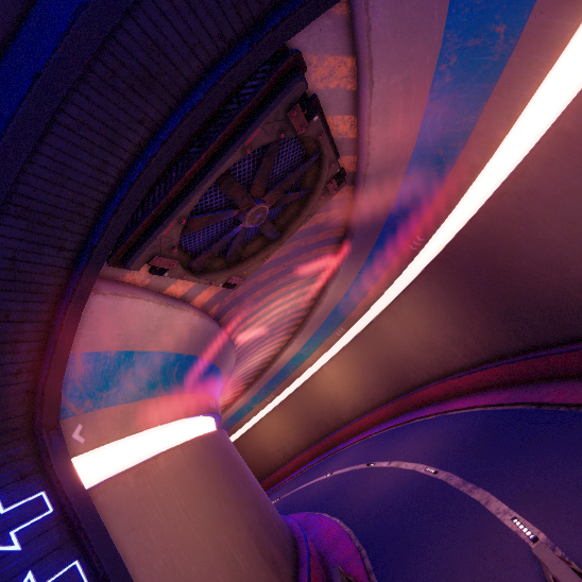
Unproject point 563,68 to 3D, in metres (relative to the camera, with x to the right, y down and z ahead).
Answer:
(6.24, -5.08, 8.26)

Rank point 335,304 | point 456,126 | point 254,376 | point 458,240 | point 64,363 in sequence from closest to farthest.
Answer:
point 64,363
point 456,126
point 458,240
point 335,304
point 254,376

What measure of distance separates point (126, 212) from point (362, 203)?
10307 mm

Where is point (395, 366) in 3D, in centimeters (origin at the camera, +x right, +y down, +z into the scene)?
(860, 633, 2814)

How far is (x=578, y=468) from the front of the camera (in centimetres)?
989

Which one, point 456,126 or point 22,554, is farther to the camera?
point 456,126

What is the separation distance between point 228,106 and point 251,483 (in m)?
15.1

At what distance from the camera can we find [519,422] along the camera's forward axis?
14.6 meters

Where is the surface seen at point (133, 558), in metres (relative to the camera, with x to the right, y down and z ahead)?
(-3.53, 5.98, 7.23)

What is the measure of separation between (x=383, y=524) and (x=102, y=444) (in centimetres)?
1272

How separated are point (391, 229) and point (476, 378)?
35.2ft

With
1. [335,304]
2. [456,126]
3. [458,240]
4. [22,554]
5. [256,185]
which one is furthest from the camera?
[335,304]

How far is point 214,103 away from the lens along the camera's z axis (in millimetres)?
6248

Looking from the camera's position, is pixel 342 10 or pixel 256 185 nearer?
pixel 342 10

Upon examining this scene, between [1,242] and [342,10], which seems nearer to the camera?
[1,242]

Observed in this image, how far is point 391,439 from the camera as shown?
84.0ft

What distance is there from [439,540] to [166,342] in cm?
1129

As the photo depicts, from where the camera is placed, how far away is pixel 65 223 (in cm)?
605

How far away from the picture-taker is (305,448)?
40862 millimetres

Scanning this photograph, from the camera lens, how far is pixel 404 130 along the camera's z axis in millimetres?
10633

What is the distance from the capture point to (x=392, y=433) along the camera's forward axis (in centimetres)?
2669

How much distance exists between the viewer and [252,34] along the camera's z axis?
579 centimetres

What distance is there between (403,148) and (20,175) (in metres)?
10.6
